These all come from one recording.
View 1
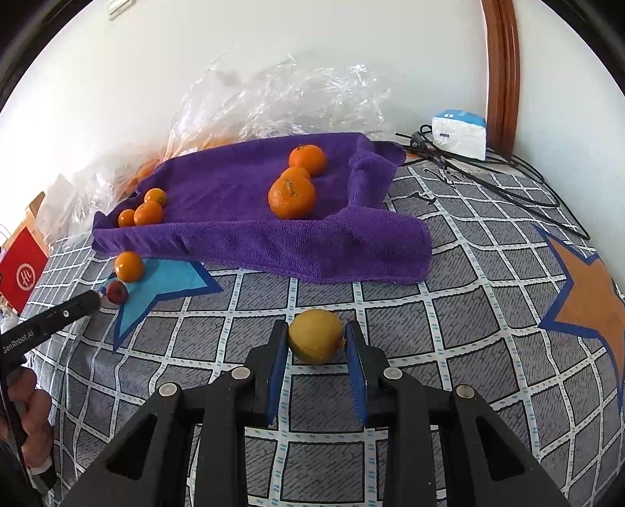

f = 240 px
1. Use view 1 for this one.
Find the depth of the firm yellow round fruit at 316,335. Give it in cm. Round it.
about 10 centimetres
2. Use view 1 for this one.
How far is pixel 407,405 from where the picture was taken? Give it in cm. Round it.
about 6 centimetres
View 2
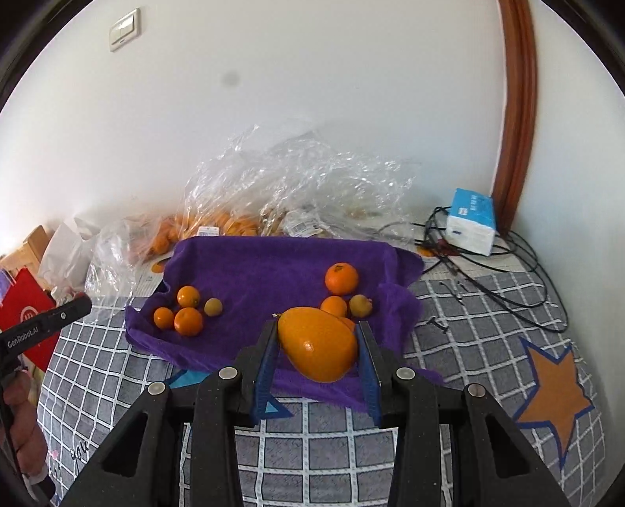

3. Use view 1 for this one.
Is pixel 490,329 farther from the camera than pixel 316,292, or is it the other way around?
pixel 316,292
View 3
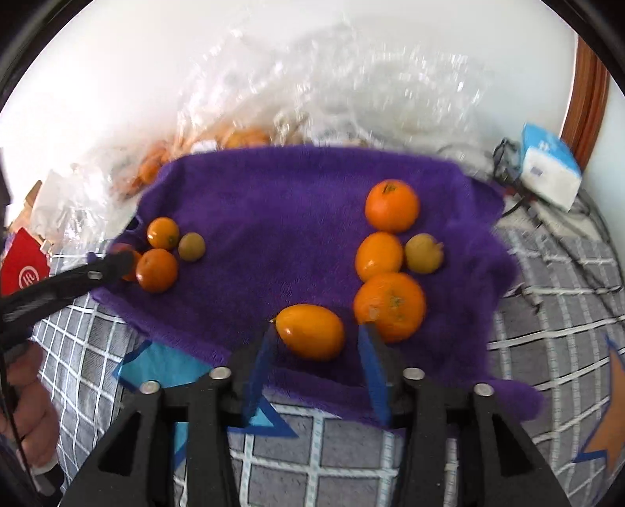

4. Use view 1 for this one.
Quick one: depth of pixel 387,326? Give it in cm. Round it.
about 13 centimetres
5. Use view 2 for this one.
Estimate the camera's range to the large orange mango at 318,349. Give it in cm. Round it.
about 10 centimetres
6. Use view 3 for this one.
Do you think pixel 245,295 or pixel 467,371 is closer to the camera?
pixel 467,371
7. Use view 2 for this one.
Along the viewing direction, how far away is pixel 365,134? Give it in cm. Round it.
about 41 centimetres
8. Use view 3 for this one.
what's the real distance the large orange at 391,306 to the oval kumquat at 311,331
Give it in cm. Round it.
about 4 centimetres
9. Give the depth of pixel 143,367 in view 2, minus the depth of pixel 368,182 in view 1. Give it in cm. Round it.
5 centimetres
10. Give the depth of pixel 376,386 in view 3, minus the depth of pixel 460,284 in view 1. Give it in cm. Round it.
-6 centimetres
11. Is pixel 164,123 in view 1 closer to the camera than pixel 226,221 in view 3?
nope
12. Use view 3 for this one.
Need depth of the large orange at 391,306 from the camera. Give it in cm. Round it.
about 12 centimetres
